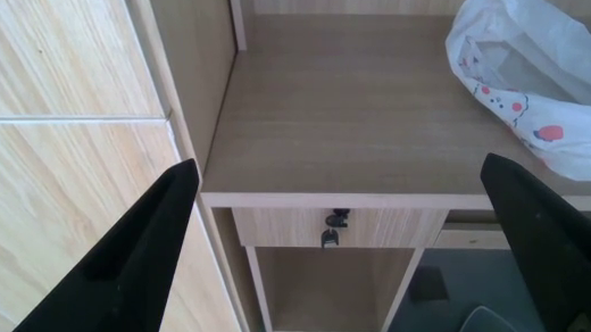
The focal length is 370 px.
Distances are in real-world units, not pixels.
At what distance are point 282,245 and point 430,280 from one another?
734 millimetres

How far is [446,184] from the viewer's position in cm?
45.8

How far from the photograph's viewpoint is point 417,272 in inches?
44.00

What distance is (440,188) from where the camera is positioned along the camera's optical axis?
0.454m

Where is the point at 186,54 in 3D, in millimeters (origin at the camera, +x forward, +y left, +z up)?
(409, 117, 120)

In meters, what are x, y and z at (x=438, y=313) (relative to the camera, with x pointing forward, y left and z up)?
(1.044, -0.418, -0.432)

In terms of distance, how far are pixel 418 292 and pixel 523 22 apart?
30.70 inches

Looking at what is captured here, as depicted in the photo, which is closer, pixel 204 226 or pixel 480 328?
pixel 204 226

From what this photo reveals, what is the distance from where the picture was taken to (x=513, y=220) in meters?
0.108

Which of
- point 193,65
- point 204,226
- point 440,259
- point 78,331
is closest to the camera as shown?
point 78,331

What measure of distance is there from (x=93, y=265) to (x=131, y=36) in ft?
0.918

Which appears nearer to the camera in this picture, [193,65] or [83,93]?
[83,93]

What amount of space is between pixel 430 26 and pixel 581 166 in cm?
39.9

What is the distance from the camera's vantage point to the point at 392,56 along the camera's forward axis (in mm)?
658

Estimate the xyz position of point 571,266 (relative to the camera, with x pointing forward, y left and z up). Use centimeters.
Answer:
(8.2, -6.3, -2.3)

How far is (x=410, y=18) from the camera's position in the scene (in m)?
0.746

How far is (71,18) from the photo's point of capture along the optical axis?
305 millimetres

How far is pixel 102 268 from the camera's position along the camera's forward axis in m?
0.084

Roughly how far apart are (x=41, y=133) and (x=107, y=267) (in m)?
0.383

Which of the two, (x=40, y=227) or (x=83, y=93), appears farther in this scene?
(x=40, y=227)

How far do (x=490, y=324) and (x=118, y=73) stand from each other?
1.128 meters

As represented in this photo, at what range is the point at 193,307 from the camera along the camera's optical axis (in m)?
0.701

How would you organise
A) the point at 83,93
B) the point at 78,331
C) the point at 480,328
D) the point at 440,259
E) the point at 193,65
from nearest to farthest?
the point at 78,331 < the point at 83,93 < the point at 193,65 < the point at 480,328 < the point at 440,259
